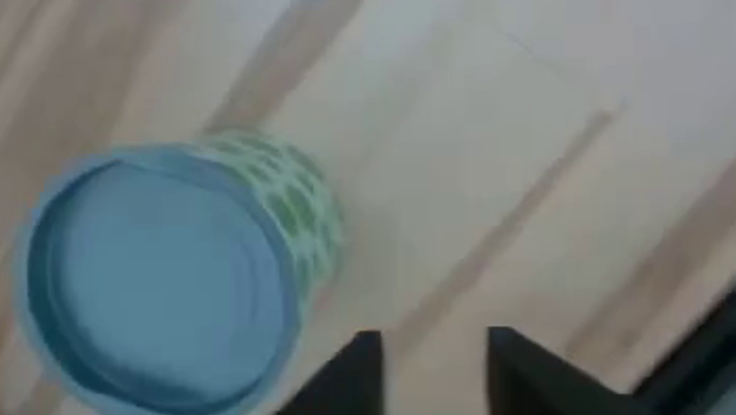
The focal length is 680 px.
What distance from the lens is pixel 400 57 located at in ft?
0.624

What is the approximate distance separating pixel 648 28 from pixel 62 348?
0.550 feet

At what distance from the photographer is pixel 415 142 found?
0.194 metres

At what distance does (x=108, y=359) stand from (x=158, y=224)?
3.6 centimetres

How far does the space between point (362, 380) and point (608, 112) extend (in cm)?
13.0

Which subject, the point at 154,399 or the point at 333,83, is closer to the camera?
the point at 154,399

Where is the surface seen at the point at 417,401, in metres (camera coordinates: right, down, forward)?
(0.015, 0.059, 0.206)

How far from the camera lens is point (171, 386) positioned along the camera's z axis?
0.517 feet

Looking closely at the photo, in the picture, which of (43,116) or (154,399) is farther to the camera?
(43,116)

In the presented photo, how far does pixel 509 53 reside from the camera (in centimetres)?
18.7

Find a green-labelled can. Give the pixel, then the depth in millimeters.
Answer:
(173,285), 152 millimeters

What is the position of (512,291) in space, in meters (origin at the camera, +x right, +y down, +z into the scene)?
(0.042, 0.025, 0.197)

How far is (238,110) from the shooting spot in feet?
0.649

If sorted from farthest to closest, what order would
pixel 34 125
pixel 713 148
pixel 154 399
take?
pixel 34 125 > pixel 713 148 > pixel 154 399

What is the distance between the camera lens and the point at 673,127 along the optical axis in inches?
7.29

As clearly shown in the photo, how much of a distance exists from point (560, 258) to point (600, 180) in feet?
0.080

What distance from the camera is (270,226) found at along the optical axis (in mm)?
147

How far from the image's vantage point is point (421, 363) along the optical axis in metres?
0.204
